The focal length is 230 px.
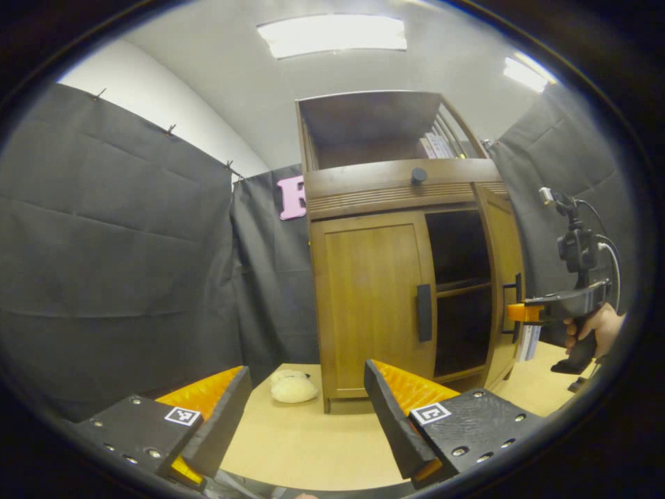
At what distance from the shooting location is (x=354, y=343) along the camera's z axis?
437mm

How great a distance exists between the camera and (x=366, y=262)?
454 mm

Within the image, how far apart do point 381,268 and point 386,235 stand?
0.08m

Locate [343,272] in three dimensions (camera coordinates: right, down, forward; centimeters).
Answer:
(2.4, 5.2, 45.2)

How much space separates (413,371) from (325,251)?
0.38m

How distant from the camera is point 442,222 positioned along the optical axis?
48.5cm

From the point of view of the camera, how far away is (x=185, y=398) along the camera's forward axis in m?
0.07

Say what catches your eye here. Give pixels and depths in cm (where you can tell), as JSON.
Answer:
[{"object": "shoe cabinet", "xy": [404, 277], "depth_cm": 45.2}, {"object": "light wooden table", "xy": [307, 436]}]

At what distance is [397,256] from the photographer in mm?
456

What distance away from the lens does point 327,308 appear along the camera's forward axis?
0.44 m

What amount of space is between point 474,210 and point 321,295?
0.42 m

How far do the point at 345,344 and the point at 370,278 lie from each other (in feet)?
0.56

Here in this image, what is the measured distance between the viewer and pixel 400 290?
1.473 ft

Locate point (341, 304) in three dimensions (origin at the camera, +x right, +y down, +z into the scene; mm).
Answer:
(20, 128, 445)

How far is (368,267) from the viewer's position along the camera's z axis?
0.45 metres
